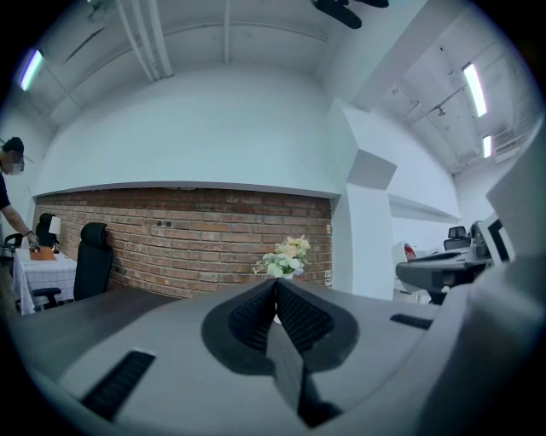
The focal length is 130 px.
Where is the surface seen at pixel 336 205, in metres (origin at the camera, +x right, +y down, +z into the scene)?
(0.412, -0.084, 0.801)

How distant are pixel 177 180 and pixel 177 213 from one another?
20.7 centimetres

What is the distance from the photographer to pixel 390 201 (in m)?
0.937

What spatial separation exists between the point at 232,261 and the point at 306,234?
18.82 inches

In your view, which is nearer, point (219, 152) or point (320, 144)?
point (219, 152)

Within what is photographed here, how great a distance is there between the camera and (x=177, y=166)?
58.5cm

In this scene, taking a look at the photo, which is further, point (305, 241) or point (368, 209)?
point (368, 209)

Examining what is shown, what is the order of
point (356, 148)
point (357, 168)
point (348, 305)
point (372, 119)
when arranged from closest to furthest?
point (348, 305) → point (356, 148) → point (357, 168) → point (372, 119)

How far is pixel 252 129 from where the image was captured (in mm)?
708

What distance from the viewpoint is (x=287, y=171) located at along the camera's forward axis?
70.2 cm

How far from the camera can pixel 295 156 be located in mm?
732

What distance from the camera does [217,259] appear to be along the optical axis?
0.676 meters

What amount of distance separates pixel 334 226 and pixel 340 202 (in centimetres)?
16.4

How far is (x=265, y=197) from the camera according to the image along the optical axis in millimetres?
791

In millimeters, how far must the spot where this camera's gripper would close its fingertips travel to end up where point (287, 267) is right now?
408

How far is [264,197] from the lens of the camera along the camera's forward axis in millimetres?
789

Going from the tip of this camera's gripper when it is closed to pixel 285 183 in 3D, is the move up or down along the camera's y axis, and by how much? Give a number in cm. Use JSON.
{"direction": "up", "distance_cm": 24.4}

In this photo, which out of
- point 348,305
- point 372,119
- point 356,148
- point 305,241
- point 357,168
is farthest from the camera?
point 372,119

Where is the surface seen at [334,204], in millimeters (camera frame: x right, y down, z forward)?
(407, -91, 816)

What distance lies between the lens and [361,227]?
0.666 metres

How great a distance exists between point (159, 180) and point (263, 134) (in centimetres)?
66.7

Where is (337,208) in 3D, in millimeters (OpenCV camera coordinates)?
(412, -66, 790)

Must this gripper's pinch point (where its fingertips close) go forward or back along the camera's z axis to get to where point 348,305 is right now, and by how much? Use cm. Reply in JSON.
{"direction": "back", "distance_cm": 5.0}

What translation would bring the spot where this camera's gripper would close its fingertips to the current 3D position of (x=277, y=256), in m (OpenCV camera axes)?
(0.005, 0.099, 0.383)

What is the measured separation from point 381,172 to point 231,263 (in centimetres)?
110.2

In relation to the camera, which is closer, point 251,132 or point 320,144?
point 251,132

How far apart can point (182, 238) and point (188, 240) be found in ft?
0.149
